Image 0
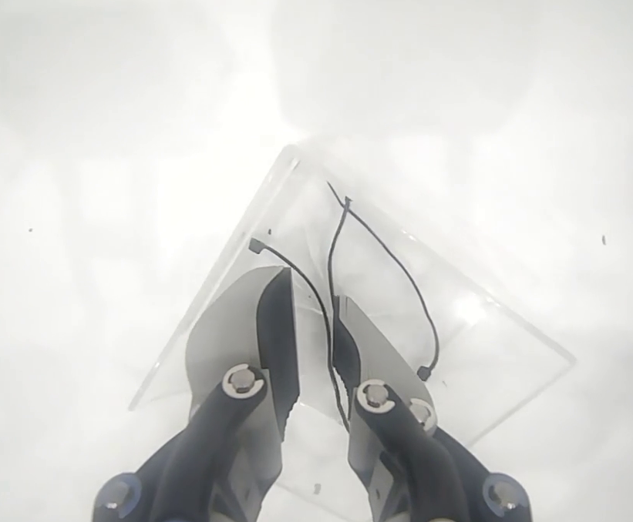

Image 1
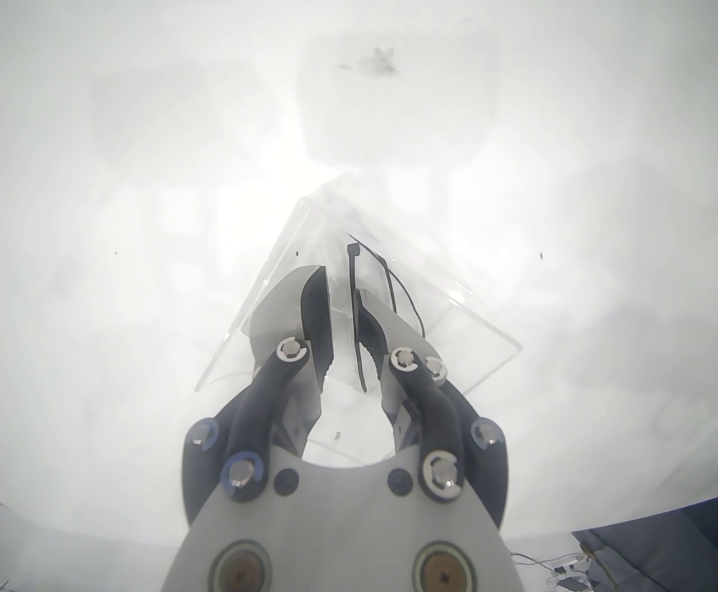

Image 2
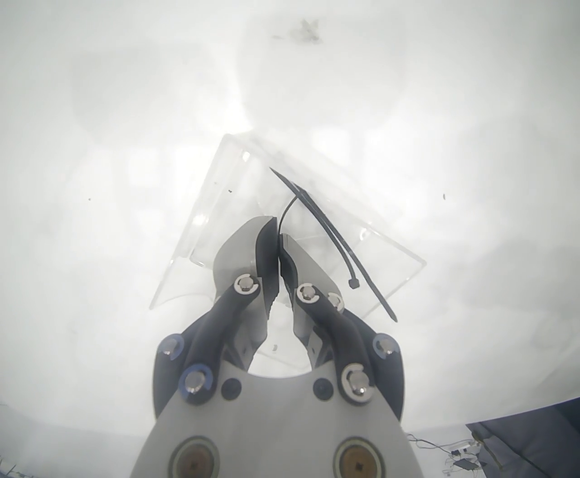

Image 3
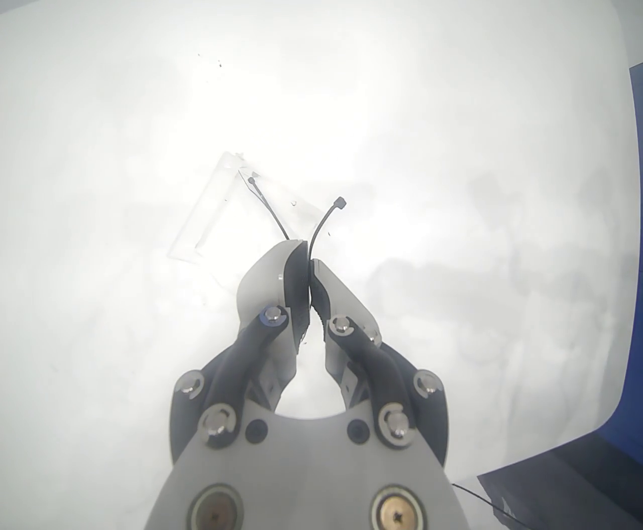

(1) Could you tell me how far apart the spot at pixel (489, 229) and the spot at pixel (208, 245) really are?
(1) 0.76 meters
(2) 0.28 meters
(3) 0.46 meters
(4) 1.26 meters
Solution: 2
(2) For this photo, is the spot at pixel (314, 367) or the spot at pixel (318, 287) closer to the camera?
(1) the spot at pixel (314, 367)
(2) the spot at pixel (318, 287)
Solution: 2
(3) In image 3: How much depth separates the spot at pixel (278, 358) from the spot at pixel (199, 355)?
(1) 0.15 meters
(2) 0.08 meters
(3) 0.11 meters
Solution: 1
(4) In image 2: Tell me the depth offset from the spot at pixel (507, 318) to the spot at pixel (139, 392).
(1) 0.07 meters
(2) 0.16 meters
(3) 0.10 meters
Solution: 1
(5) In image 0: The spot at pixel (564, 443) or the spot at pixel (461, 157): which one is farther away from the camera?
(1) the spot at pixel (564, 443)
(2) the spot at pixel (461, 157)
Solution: 1
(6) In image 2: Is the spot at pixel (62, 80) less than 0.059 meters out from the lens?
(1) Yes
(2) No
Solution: 2
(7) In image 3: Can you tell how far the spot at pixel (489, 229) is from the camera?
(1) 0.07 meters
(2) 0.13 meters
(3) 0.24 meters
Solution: 3
